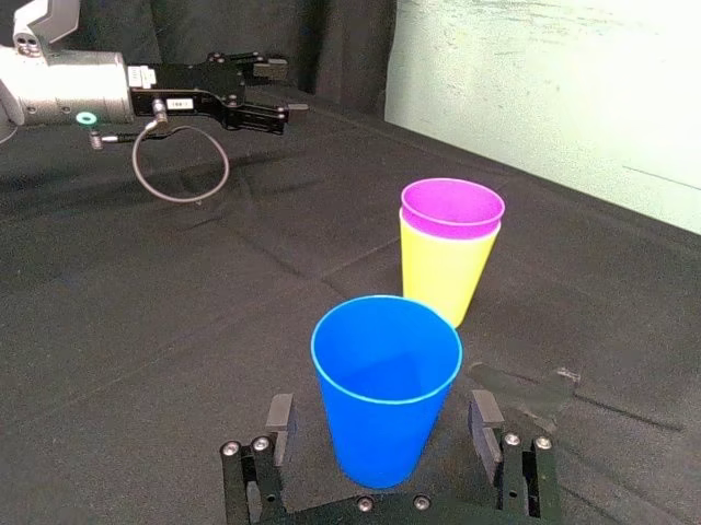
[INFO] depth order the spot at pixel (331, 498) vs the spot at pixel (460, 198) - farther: The spot at pixel (460, 198)
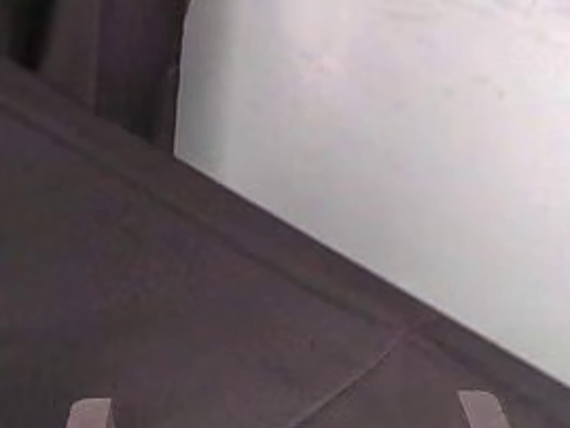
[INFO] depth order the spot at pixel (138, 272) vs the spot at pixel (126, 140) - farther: The spot at pixel (126, 140)
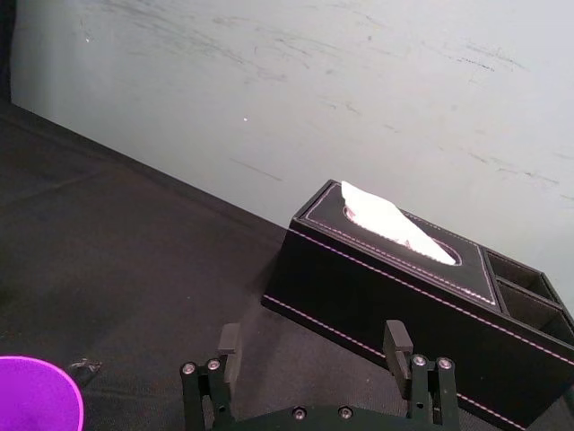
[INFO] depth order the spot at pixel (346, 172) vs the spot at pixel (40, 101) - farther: The spot at pixel (40, 101)
